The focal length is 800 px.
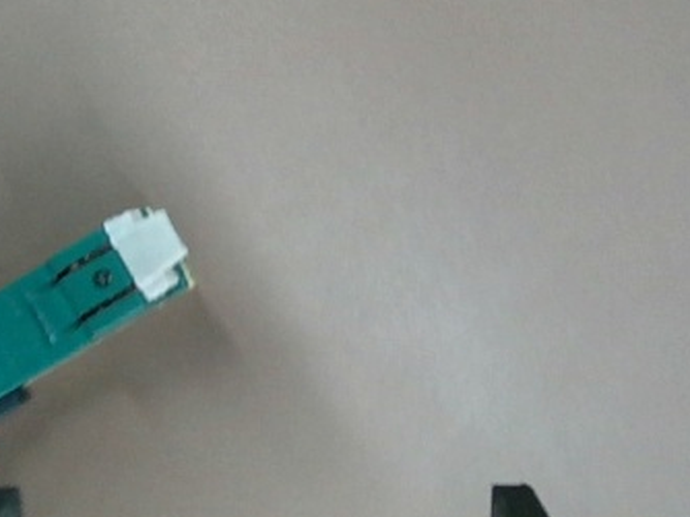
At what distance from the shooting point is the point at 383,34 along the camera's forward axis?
0.41m

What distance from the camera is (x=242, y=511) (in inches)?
15.86

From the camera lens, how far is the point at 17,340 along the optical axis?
36.4cm

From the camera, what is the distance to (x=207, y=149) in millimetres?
400

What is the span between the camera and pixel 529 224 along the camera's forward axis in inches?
16.32

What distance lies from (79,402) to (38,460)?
35 mm

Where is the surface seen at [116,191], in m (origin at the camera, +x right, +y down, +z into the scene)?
(-0.115, -0.034, 0.396)

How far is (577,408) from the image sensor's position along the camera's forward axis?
0.42 meters

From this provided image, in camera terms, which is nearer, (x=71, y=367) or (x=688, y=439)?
(x=71, y=367)

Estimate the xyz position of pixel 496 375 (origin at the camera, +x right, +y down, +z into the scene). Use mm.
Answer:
(77, 59, 413)

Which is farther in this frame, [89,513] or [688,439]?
[688,439]

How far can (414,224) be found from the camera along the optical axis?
0.41m

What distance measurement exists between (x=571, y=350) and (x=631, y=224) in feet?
0.24

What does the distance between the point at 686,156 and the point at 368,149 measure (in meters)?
0.17

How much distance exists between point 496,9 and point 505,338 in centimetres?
16.9

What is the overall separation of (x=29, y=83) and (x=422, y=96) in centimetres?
20.0

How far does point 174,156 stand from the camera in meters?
0.40

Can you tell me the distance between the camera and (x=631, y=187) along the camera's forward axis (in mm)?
419

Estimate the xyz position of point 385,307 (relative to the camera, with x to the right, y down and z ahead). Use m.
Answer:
(0.020, 0.024, 0.408)

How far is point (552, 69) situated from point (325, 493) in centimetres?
24.6
